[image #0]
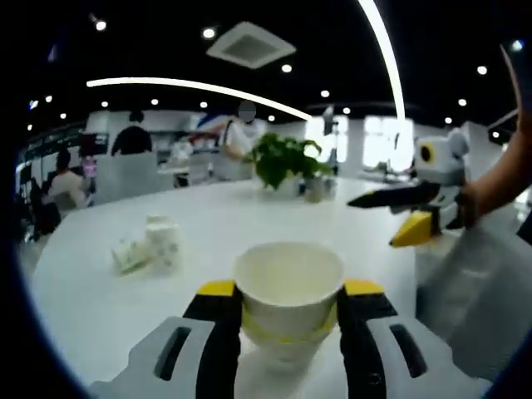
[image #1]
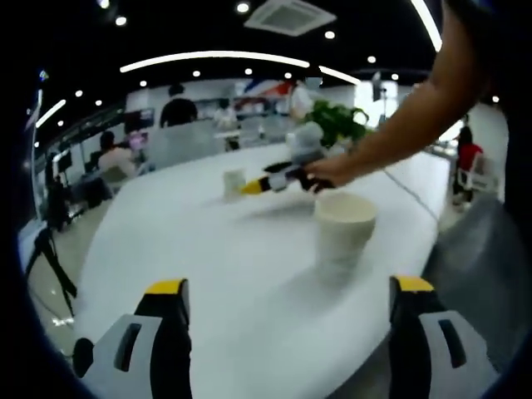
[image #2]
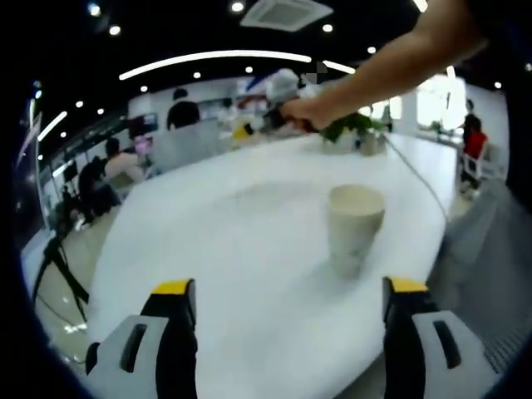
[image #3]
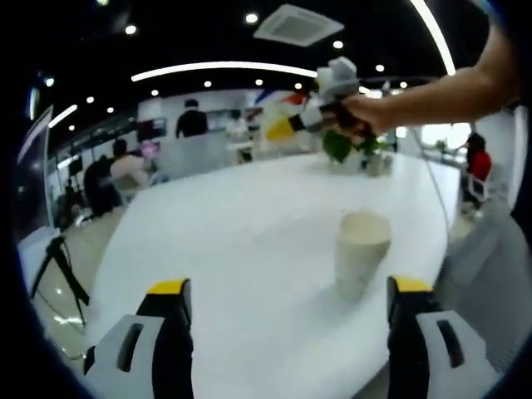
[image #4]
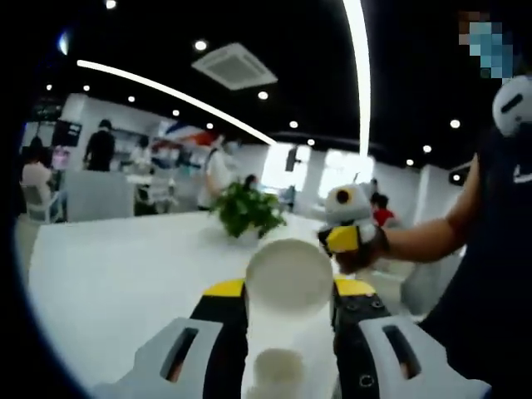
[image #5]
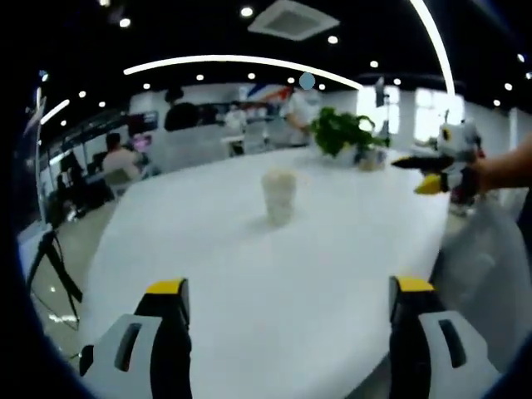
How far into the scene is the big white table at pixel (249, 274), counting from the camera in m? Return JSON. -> {"answer_m": 0.26}
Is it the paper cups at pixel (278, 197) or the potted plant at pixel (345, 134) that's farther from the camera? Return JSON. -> {"answer": "potted plant"}
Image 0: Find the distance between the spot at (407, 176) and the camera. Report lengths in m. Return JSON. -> {"answer_m": 2.84}
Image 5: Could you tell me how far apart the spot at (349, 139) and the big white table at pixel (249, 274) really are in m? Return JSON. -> {"answer_m": 0.76}
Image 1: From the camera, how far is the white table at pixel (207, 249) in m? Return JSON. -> {"answer_m": 0.29}
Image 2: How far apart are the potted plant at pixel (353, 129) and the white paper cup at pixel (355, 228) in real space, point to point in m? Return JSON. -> {"answer_m": 0.76}
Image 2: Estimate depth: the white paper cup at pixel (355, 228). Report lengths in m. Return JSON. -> {"answer_m": 0.17}
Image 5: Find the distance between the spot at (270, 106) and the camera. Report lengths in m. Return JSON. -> {"answer_m": 5.06}
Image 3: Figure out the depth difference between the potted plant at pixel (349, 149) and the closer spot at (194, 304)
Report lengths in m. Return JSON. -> {"answer_m": 0.57}
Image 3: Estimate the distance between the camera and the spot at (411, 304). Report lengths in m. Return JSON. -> {"answer_m": 0.06}
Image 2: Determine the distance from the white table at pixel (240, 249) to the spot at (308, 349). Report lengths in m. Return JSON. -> {"answer_m": 0.20}
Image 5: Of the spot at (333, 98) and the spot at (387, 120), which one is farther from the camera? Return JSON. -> {"answer": "spot at (333, 98)"}
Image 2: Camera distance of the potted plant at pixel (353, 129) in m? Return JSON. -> {"answer_m": 0.76}
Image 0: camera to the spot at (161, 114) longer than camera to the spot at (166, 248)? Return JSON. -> {"answer": true}
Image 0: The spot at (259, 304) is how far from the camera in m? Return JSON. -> {"answer_m": 0.08}
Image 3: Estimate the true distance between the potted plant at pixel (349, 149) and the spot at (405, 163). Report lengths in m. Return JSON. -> {"answer_m": 0.76}
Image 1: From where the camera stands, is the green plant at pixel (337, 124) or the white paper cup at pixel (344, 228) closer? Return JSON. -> {"answer": "white paper cup"}
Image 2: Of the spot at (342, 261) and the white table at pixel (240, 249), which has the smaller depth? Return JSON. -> {"answer": "spot at (342, 261)"}
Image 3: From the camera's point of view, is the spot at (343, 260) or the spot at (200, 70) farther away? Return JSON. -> {"answer": "spot at (200, 70)"}
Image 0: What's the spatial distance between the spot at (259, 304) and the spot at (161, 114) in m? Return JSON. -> {"answer_m": 5.58}
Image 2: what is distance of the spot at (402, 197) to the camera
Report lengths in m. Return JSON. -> {"answer_m": 0.39}
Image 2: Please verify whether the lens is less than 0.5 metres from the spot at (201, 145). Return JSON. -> {"answer": false}
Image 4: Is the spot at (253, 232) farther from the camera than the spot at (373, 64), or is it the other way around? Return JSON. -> {"answer": "spot at (373, 64)"}
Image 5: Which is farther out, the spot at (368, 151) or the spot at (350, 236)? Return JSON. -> {"answer": "spot at (368, 151)"}
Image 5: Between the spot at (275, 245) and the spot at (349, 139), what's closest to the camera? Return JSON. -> {"answer": "spot at (275, 245)"}
